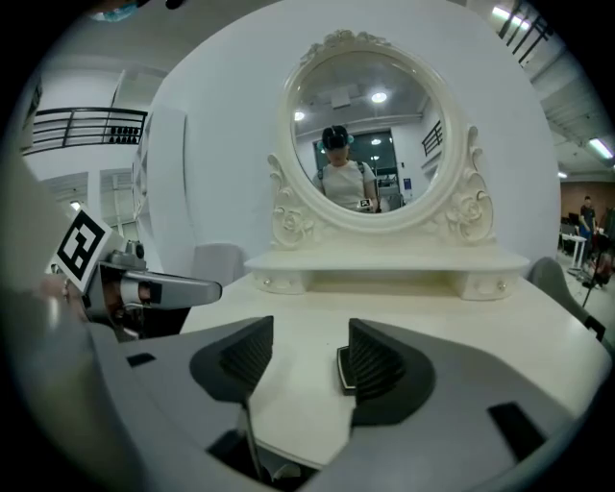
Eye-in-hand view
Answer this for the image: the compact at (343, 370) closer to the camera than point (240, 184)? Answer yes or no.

yes

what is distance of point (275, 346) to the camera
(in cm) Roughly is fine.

Its depth is about 22 cm.

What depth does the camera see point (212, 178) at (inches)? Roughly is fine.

25 in from the camera.

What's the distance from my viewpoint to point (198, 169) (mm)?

Approximately 664 mm.

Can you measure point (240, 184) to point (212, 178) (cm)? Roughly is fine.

Roughly 23 cm.

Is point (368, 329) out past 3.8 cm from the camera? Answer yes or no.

yes

